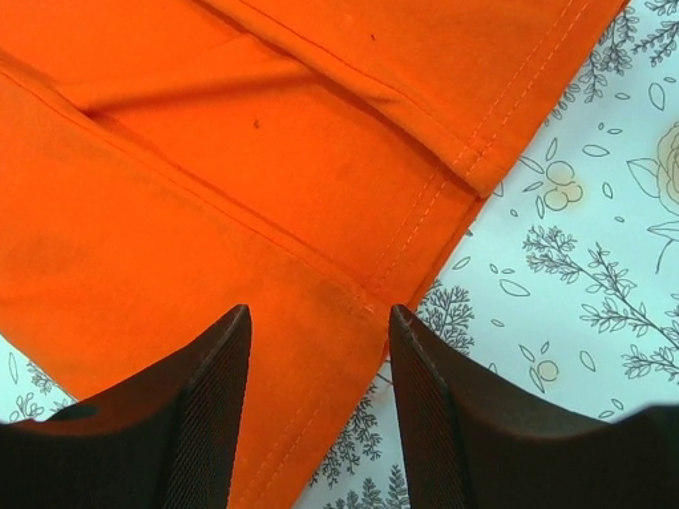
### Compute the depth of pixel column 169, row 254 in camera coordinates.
Its depth is about 0.213m.

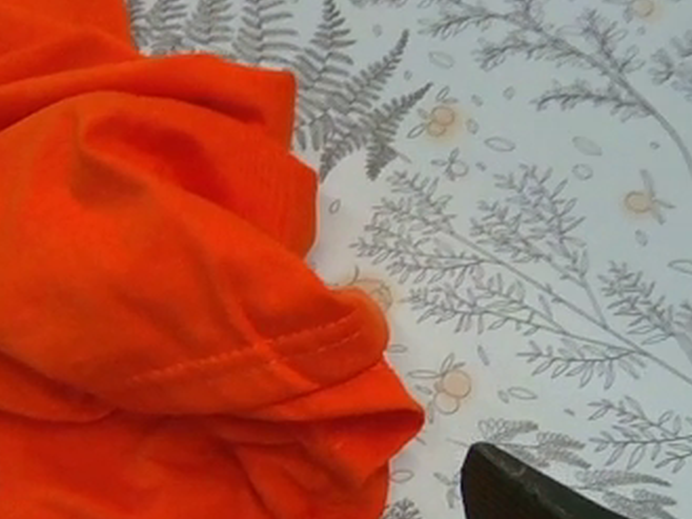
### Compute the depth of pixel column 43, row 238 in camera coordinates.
Its depth is about 0.245m.

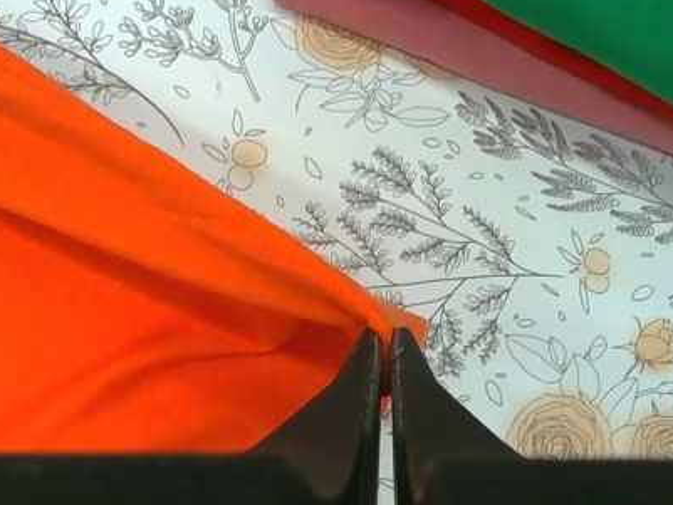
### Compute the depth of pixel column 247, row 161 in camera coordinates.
Its depth is about 0.250m.

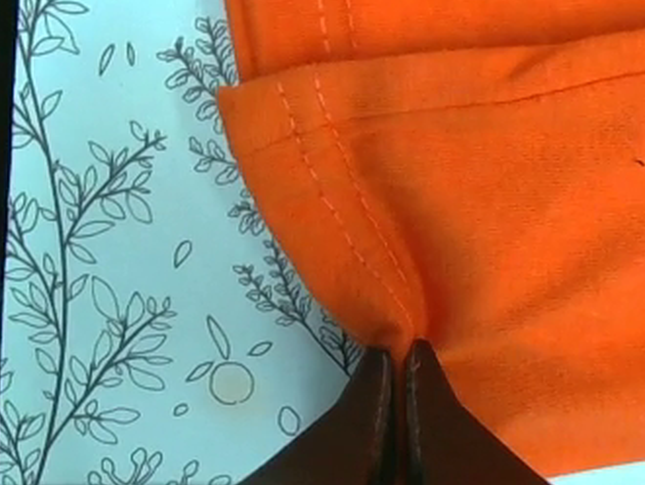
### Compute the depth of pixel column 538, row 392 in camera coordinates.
Its depth is about 0.146m.

